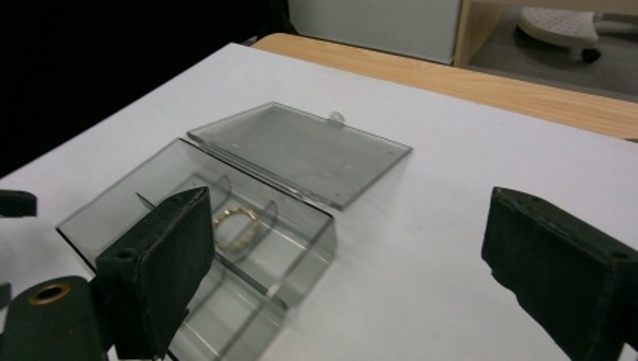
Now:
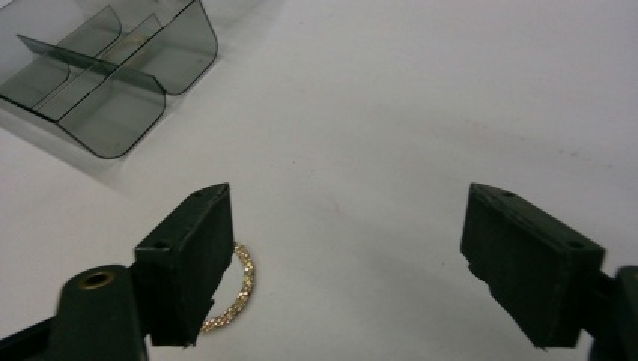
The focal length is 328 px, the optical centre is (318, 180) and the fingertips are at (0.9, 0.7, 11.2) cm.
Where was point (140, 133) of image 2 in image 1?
[257, 350]
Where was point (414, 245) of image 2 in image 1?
out of view
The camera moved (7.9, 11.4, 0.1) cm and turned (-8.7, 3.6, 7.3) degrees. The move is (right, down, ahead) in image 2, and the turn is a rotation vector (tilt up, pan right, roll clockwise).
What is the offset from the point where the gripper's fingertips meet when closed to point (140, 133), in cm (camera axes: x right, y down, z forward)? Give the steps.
Same point in image 1: (257, 350)
Lens distortion: small
With the camera's turn undone = (257, 350) rotated by (8.7, -3.6, -7.3) degrees = (258, 300)
Parallax in y = 300 - 133 = 167 px
Pixels from centre = 300 - 180 = 120 px
Depth = (focal length * move down - pixels from centre * move ahead) / parallax = (328 * 11.4 - 120 * 0.1) / 167 = (3739.2 - 12) / 167 = 3727.2 / 167 = 22.3 cm
Right of the camera = (x - centre x) * depth / focal length = (140 - 318) * 22.3 / 328 = -12.1 cm
Down from the camera = (y - centre y) * depth / focal length = (133 - 180) * 22.3 / 328 = -3.2 cm
Offset = (right, down, depth) - fingertips = (-12.1, -3.2, 22.3) - (0.9, 0.7, 11.2) = (-13.0, -3.9, 11.1) cm
Between the fingers? no
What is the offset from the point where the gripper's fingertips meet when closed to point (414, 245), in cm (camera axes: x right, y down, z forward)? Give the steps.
Same point in image 1: out of view, so can't triangulate
Depth by eye: about 14.9 cm
Right of the camera = (x - centre x) * depth / focal length = (414 - 318) * 14.9 / 328 = 4.4 cm
Down from the camera = (y - centre y) * depth / focal length = (245 - 180) * 14.9 / 328 = 3.0 cm
Offset = (right, down, depth) - fingertips = (4.4, 3.0, 14.9) - (0.9, 0.7, 11.2) = (3.5, 2.3, 3.7) cm
Between the fingers? no
